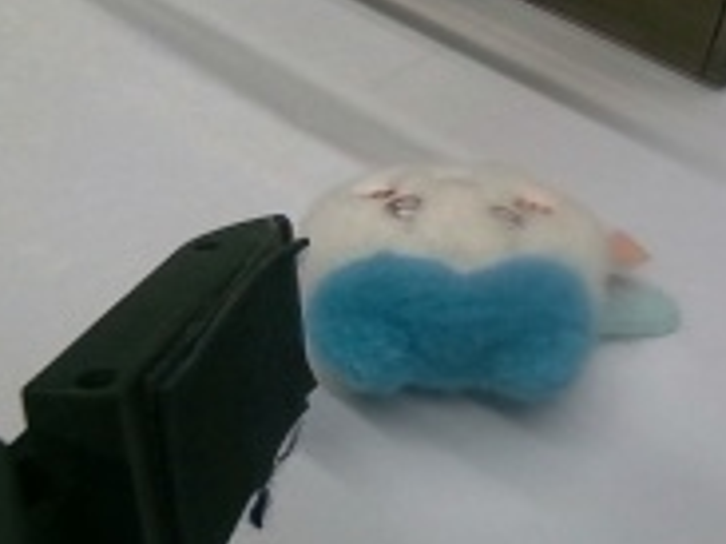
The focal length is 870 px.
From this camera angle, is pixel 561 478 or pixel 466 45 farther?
pixel 466 45

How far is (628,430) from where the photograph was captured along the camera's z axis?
6.88 inches

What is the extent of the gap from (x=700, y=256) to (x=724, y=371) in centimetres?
4.0

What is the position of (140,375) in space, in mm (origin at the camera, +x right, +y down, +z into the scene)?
(-17, 8, 72)

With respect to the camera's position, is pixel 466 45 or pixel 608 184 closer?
pixel 608 184

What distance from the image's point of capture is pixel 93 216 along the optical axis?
0.22 metres

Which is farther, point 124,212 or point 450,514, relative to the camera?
point 124,212

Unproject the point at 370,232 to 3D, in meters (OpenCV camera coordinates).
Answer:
(0.002, -0.008, 0.170)

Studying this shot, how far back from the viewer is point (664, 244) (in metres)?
0.22

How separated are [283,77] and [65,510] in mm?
210

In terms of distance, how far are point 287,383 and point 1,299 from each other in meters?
0.12

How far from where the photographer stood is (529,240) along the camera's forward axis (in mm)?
169

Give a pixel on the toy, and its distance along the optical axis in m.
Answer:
(454,287), 0.159 m

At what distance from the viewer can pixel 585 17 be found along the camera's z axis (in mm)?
303

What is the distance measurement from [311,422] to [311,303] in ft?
0.08

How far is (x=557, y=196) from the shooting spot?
0.18 meters

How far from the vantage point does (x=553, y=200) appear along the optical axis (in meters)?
0.18

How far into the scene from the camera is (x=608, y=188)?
0.24 meters
